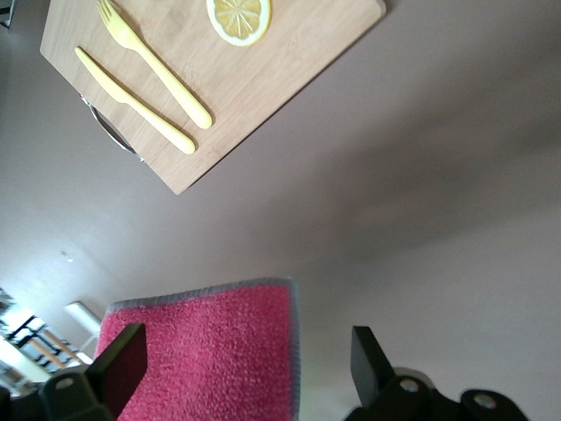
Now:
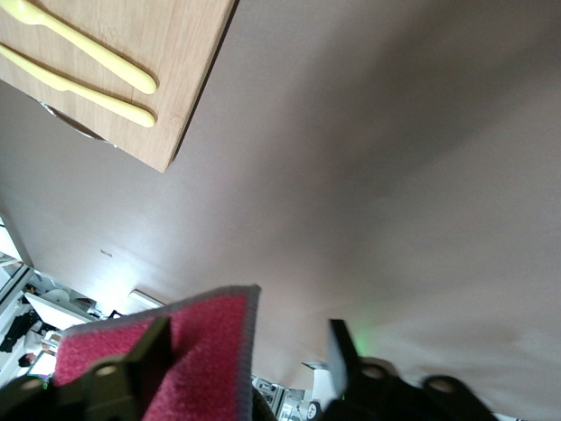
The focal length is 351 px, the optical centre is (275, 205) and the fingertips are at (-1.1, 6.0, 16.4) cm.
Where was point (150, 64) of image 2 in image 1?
[214, 107]
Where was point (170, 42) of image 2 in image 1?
[240, 97]
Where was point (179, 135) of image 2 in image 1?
[209, 168]
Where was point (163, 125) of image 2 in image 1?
[199, 155]
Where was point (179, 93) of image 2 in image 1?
[228, 135]
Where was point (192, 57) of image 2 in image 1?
[254, 113]
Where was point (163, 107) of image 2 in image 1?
[208, 141]
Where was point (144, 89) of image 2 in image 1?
[198, 123]
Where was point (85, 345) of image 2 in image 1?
[132, 318]
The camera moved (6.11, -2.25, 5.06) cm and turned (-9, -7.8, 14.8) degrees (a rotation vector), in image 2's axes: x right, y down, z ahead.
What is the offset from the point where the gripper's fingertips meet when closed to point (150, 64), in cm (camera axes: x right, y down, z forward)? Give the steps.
Same point in image 1: (214, 107)
Lens distortion: small
Without the rotation = (214, 107) rotated by (9, 7.8, -14.8) degrees = (229, 61)
Parallax in x = 229 − 150 = 79 px
Pixels from centre = 229 − 275 = -46 px
Depth = (focal length × move right − pixels from centre × move ahead) ÷ parallax = (351 × 6.11 − (-46) × 5.06) ÷ 79 = (2144.61 − (-232.76)) ÷ 79 = 2377.37 ÷ 79 = 30.1 cm
Right of the camera ≈ -10.8 cm
Down from the camera ≈ -12.2 cm
From the fingertips = (right, down, depth) − fingertips = (-10.8, -12.2, 30.1) − (-1.1, 6.0, 16.4) = (-9.7, -18.2, 13.7) cm
Between the fingers? no
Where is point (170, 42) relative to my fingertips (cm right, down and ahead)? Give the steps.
Same point in image 1: (240, 97)
Lens distortion: small
Without the rotation = (240, 97) rotated by (9, 7.8, -14.8) degrees = (252, 42)
Parallax in x = 252 − 170 = 82 px
Pixels from centre = 252 − 275 = -23 px
Depth = (focal length × move right − pixels from centre × move ahead) ÷ parallax = (351 × 6.11 − (-23) × 5.06) ÷ 82 = (2144.61 − (-116.38)) ÷ 82 = 2260.99 ÷ 82 = 27.6 cm
Right of the camera = (x − centre x) × depth ÷ focal length = (170 − 275) × 27.6 ÷ 351 = -8.3 cm
Down from the camera = (y − centre y) × depth ÷ focal length = (42 − 205) × 27.6 ÷ 351 = -12.8 cm
From the fingertips = (right, down, depth) − fingertips = (-8.3, -12.8, 27.6) − (-1.1, 6.0, 16.4) = (-7.2, -18.8, 11.2) cm
Between the fingers? no
